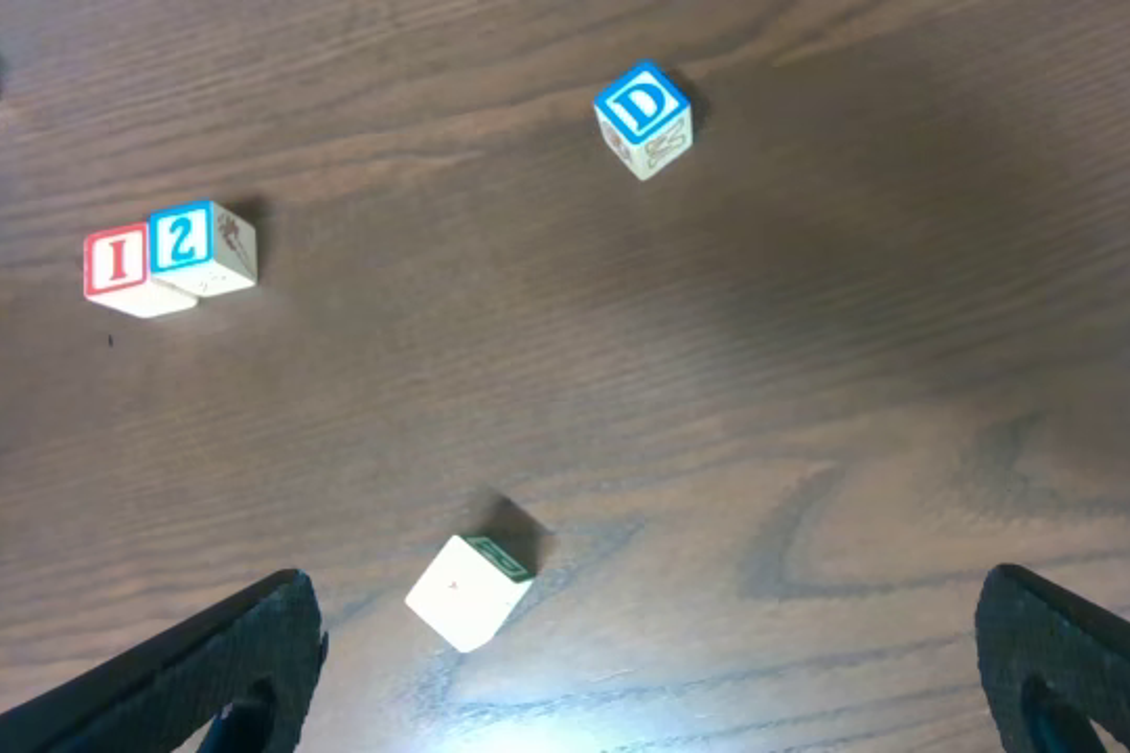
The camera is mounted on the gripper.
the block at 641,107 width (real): 34 mm
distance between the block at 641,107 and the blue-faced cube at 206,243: 192 mm
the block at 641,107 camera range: 276 mm
